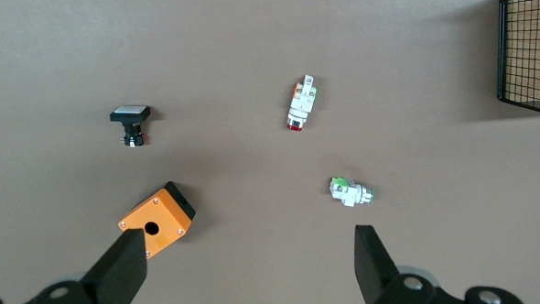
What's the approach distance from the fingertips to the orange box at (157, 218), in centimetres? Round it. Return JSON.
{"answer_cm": 34}
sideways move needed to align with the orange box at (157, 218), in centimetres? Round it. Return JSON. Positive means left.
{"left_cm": 16}
